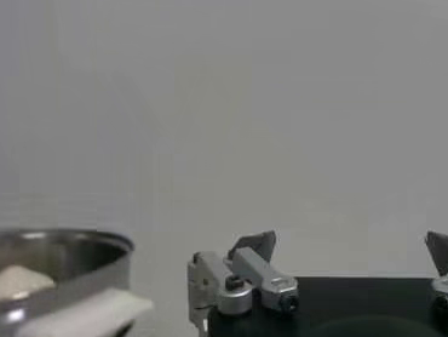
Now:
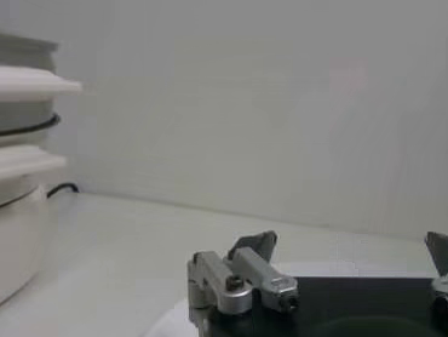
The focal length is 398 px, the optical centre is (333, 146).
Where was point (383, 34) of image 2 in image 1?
[435, 174]
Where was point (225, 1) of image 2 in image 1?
[279, 157]
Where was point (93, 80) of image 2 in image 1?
[164, 238]
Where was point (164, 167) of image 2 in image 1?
hidden
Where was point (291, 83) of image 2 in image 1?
[348, 229]
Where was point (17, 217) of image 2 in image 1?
out of view
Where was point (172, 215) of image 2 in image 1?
out of view
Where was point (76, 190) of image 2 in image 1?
out of view
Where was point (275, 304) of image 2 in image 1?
on the gripper
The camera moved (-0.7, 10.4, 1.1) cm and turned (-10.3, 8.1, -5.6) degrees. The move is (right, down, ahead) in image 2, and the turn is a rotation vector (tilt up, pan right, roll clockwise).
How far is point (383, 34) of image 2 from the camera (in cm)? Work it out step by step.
Same point in image 1: (435, 174)
Lens distortion: small
Without the rotation = (435, 174) rotated by (10.3, -8.1, 5.6) degrees = (377, 109)
Parallax in y = 109 - 34 = 75 px
Pixels from centre = 109 - 146 = -37 px
Depth = (focal length * move down - pixels from centre * move ahead) / parallax = (398 * 10.4 - (-37) * 1.1) / 75 = (4139.2 - (-40.7)) / 75 = 4179.9 / 75 = 55.7 cm
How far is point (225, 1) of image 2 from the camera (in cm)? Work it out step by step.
Same point in image 1: (279, 157)
Lens distortion: small
Without the rotation = (279, 157) rotated by (10.3, -8.1, 5.6) degrees = (222, 76)
Parallax in y = 76 - 1 = 75 px
Pixels from centre = 76 - 146 = -70 px
Depth = (focal length * move down - pixels from centre * move ahead) / parallax = (398 * 10.4 - (-70) * 1.1) / 75 = (4139.2 - (-77)) / 75 = 4216.2 / 75 = 56.2 cm
